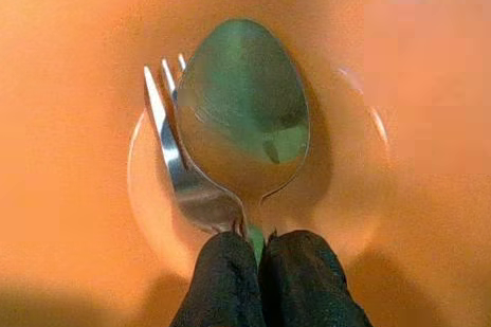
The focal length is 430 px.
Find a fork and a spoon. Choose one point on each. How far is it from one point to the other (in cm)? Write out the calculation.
Fork: at (205, 203), depth ≈ 12.7 cm
Spoon: at (241, 115), depth ≈ 11.8 cm
Offset in the image plane ≈ 2.6 cm
Depth offset = 12.7 - 11.8 = 0.9 cm
Distance = √(offset in the image plane² + depth offset²) = √(2.6² + 0.9²) = 2.8 cm
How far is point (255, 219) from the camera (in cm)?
11.0
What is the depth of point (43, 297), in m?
0.114
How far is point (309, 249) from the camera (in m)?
0.085
